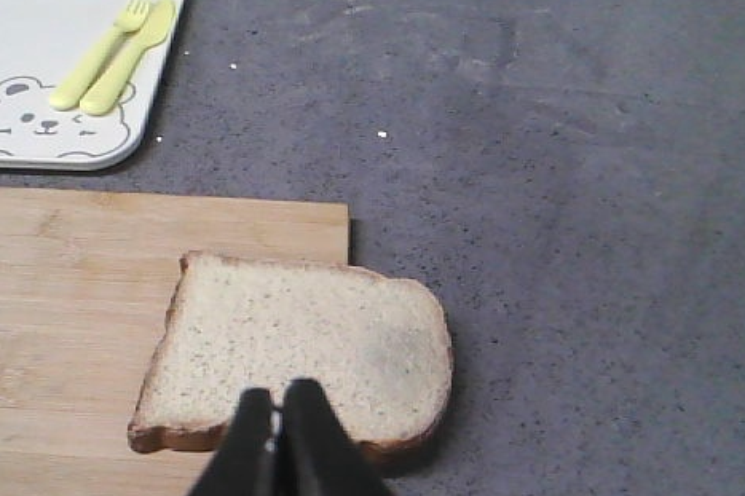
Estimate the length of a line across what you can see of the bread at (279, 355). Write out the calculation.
Physical size: about 13.5 cm
Edges: (154, 351), (449, 361)
Size in pixels = sqrt((449 - 154)^2 + (361 - 351)^2) = 295 px
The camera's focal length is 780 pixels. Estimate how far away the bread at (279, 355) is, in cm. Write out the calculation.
Depth = focal length * physical size / size in pixels = 780 * 13.5 / 295 = 35.7 cm
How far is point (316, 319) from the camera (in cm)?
37.5
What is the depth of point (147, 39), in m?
0.608
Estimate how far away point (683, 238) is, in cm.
45.5
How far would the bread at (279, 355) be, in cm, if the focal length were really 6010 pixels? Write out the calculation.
Depth = focal length * physical size / size in pixels = 6010 * 13.5 / 295 = 275.0 cm
